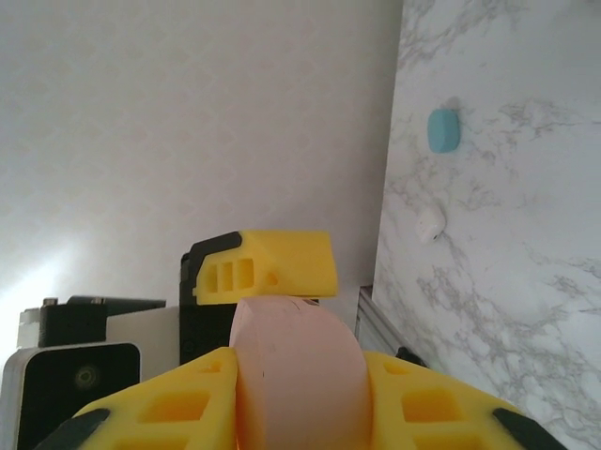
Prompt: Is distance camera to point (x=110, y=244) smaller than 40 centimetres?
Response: no

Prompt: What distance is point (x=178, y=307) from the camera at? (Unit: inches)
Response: Maybe 7.1 inches.

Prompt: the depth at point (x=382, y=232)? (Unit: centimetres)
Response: About 72.0 centimetres.

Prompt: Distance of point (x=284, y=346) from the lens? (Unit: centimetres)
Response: Approximately 7.1 centimetres.

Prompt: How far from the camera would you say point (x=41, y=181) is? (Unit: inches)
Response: About 24.6 inches from the camera.

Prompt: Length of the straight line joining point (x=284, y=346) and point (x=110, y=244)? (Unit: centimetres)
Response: I get 70.0 centimetres.

